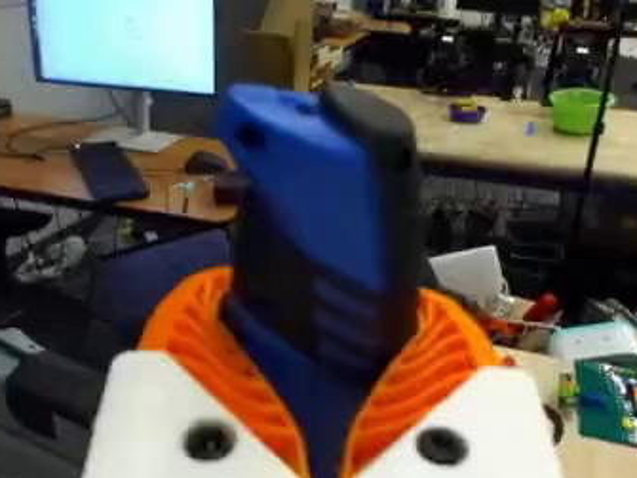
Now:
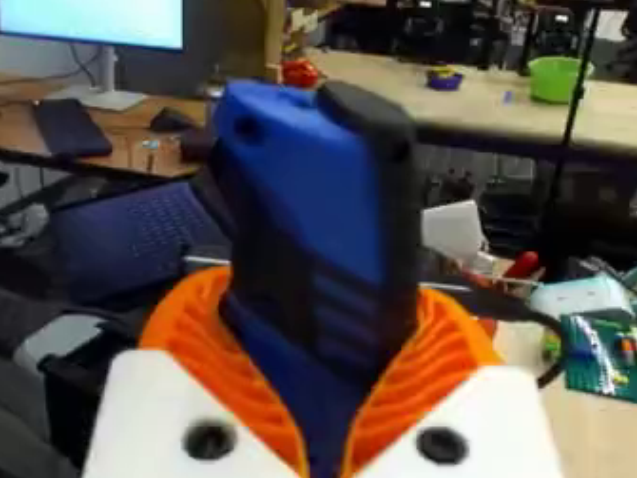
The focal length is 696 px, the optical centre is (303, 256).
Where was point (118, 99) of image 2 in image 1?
[153, 141]
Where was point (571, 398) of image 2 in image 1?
[583, 444]
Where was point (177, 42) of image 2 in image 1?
[209, 86]
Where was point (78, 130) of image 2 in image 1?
[117, 173]
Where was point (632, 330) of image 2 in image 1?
out of view
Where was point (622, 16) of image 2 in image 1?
out of view
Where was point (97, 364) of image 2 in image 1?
hidden
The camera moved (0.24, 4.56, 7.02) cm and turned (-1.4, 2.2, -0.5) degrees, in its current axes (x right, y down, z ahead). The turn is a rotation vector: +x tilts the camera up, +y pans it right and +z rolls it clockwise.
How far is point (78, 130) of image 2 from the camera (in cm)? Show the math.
Match in image 1: (117, 173)
Lens distortion: small
Without the rotation = (117, 173) rotated by (1.4, -2.2, 0.5) degrees = (88, 153)
Disparity in y = 153 − 130 = 23 px
Pixels from centre = 153 − 256 = -103 px
Depth = (focal length × move down − pixels from centre × move ahead) ÷ disparity = (696 × 4.56 − (-103) × 7.02) ÷ 23 = (3173.76 − (-723.06)) ÷ 23 = 3896.82 ÷ 23 = 169.4 cm
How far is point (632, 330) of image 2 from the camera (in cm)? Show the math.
Match in image 1: out of view, so can't triangulate
Estimated depth ≈ 84.6 cm
